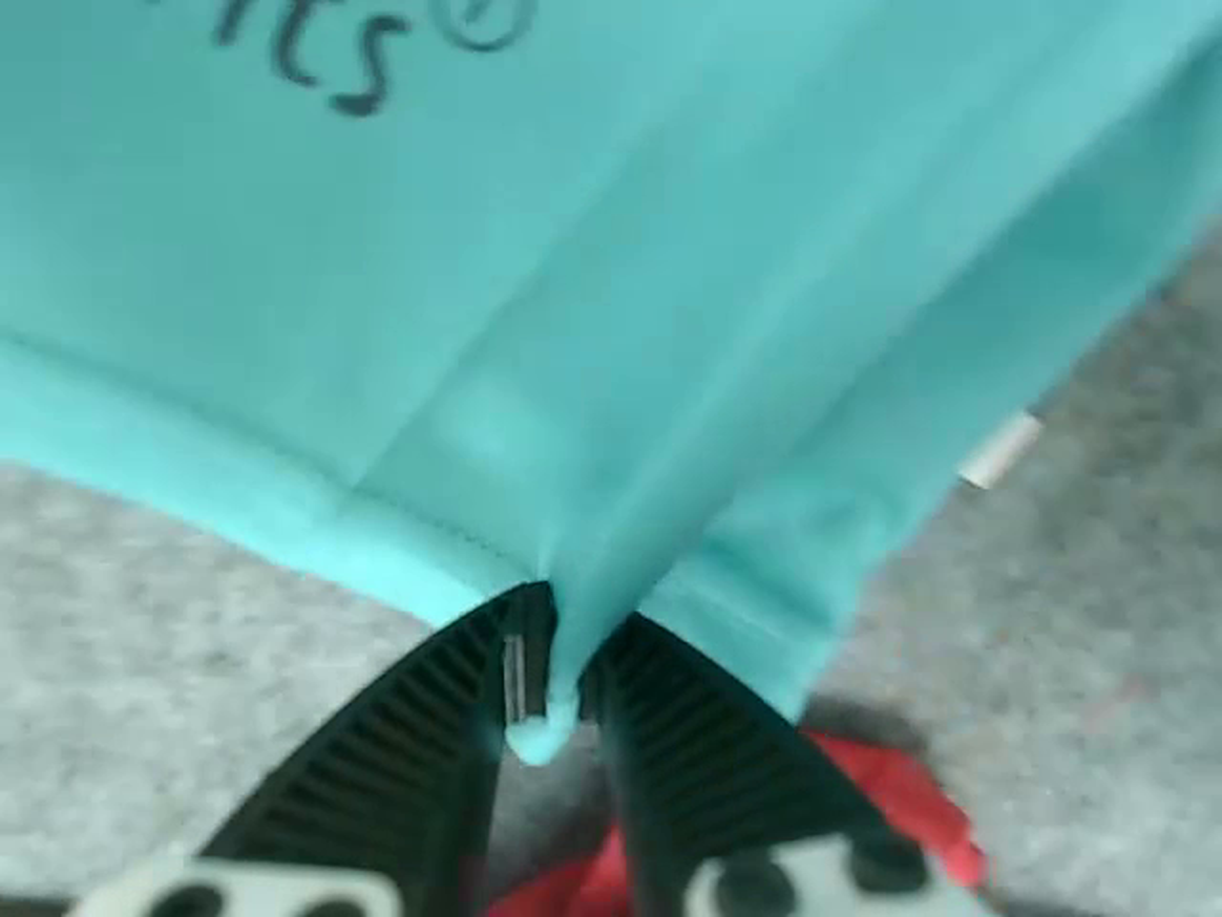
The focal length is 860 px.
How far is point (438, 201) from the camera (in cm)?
12.2
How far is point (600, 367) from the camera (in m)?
0.13
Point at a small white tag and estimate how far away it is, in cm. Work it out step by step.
Pixel: (997, 453)
Edge pixels: (970, 482), (1033, 418)
Size in pixels = sqrt((1033 - 970)**2 + (482 - 418)**2) = 90 px
Actual size ~ 1.4 cm
Distance from the camera = focal length * actual size / size in pixels = 860 * 1.4 / 90 = 13.4 cm
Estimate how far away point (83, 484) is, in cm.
12.9
